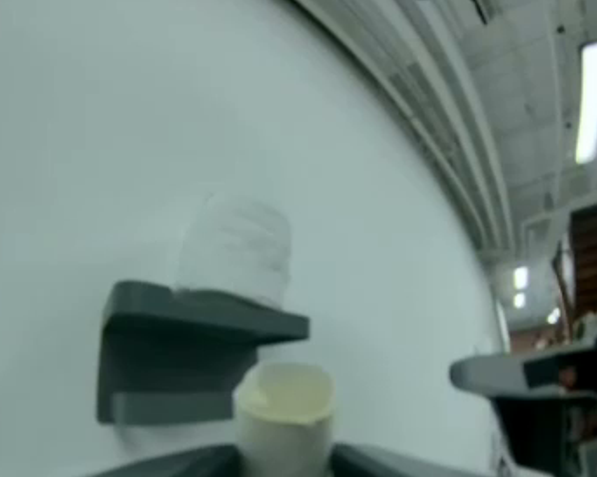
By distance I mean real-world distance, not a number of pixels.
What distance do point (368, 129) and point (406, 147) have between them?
0.58m

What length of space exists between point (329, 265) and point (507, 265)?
4.80m

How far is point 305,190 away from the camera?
0.49 m

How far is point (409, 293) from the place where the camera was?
2.320ft

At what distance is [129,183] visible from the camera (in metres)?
0.26

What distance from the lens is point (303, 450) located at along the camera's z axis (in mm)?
67

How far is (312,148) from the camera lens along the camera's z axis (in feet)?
1.91

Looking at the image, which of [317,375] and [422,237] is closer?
[317,375]

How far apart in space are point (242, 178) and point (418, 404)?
0.64 m

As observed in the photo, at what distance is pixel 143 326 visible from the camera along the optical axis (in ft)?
0.55

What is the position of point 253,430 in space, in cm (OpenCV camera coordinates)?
(-1.5, 6.3, 7.0)

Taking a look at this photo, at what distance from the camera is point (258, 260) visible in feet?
0.68

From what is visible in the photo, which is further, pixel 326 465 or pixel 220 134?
pixel 220 134

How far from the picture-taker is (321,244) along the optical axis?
0.46 metres

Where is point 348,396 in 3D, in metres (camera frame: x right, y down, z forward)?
(0.084, 0.244, 0.360)

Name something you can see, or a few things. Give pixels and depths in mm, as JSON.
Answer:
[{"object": "tube", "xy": [286, 456], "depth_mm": 66}, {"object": "holder", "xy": [185, 352], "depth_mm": 218}]

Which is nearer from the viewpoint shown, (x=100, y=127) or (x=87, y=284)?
(x=87, y=284)

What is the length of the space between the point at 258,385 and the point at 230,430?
20.7 centimetres
